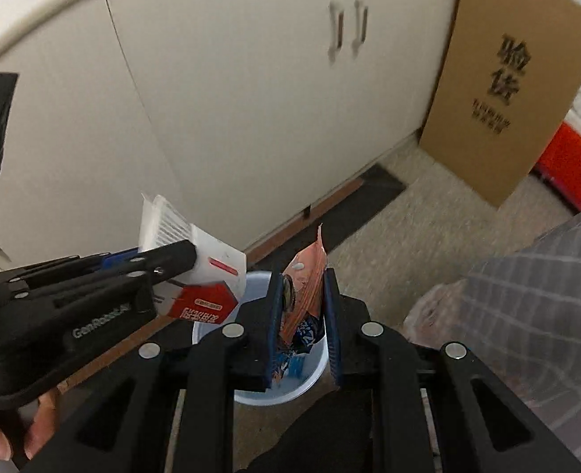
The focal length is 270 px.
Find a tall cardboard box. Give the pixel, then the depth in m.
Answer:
[510, 95], 0.545 m

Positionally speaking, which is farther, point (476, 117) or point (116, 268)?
point (476, 117)

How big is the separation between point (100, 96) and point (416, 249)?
86.0 cm

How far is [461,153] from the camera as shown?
84.4cm

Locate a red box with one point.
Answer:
[576,171]

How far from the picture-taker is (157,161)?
38.0cm

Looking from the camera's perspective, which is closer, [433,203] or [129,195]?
[129,195]

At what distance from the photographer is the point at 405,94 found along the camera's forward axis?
0.706 metres

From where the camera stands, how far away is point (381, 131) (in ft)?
2.564

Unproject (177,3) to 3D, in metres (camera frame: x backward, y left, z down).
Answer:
(-0.217, 0.141, -0.270)

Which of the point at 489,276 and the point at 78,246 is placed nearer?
the point at 489,276

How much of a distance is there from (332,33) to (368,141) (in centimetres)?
42.3

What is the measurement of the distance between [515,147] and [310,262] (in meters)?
0.936

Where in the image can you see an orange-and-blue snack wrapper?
(305, 286)

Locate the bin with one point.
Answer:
(274, 393)

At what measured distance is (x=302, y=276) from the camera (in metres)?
0.117

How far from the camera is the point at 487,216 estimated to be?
0.826 metres

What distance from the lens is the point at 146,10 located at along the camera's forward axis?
0.201 metres

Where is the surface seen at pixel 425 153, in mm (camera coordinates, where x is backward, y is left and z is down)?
(-987, -550, -330)

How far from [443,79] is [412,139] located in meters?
0.330

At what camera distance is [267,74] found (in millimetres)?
388
